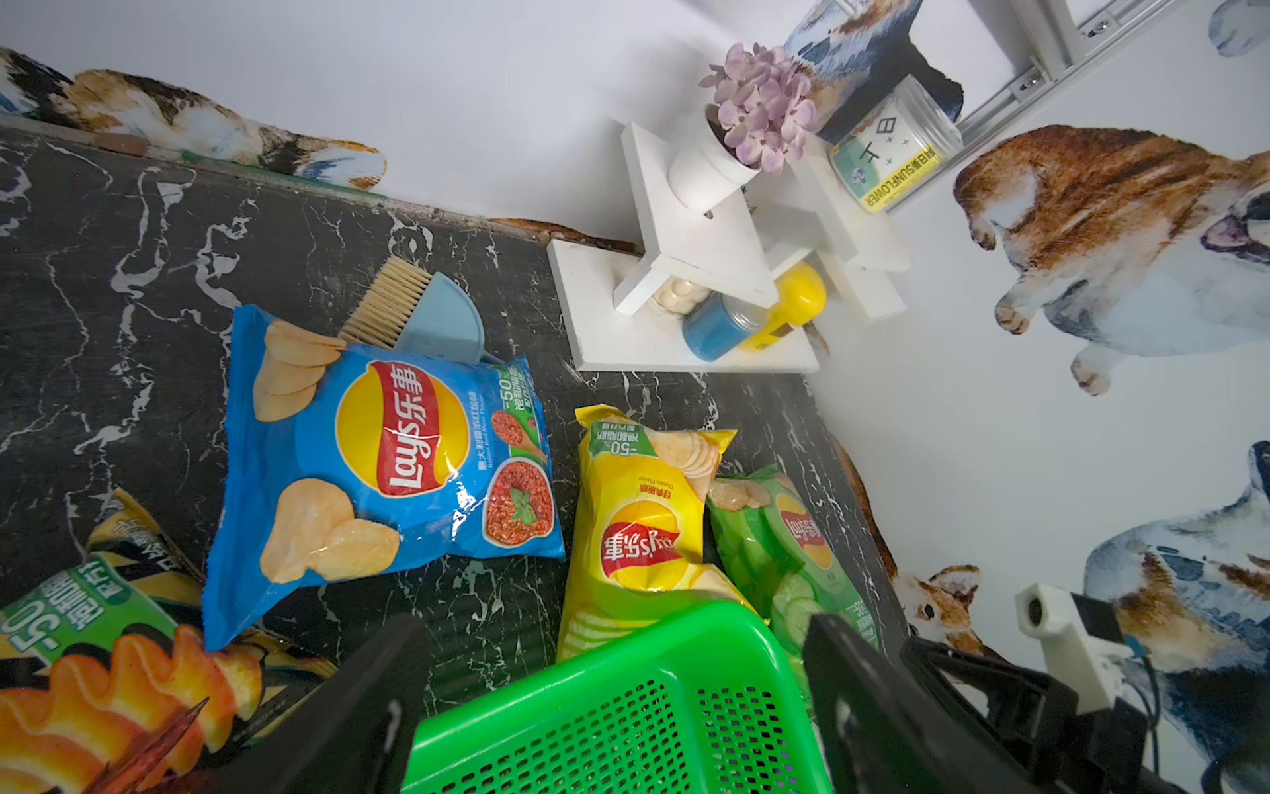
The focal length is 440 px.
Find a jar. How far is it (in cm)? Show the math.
Position in the image: (725, 321)
Opposite edges: (705, 299), (737, 344)
Size in pixels = sqrt((737 - 705)^2 + (344 - 299)^2) = 55 px
Actual size ≈ 6.3 cm
Depth = focal length * actual size / size in pixels = 440 * 6.3 / 55 = 50.4 cm
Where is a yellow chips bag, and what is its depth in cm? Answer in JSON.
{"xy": [637, 572], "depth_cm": 33.0}
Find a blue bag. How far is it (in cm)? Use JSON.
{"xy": [421, 434], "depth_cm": 27.0}
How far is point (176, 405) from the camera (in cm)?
27.7
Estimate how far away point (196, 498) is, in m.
0.265
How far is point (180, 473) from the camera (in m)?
0.266
